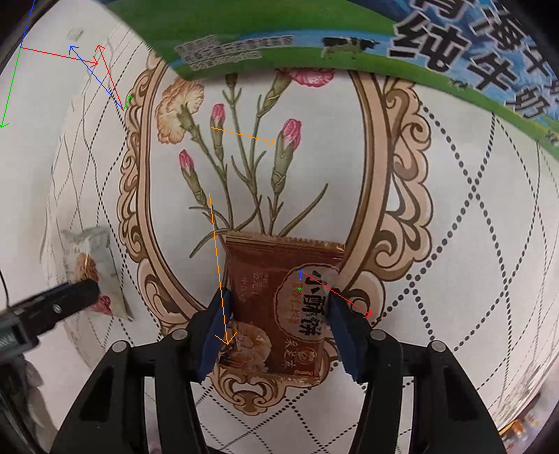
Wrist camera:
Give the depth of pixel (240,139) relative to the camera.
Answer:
11.9 centimeters.
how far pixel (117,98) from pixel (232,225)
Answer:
19.6 centimeters.
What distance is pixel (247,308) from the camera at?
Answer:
10.4 centimeters.
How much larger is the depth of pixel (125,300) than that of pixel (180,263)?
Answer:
2.2 centimeters.
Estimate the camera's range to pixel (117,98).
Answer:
14.1 centimeters.
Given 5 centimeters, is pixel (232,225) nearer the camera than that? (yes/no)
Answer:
No.
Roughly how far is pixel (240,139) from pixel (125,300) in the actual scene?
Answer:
17.4 centimeters.
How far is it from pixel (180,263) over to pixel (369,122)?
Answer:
14.8 centimeters.
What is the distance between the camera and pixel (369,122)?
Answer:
9.9 centimeters.
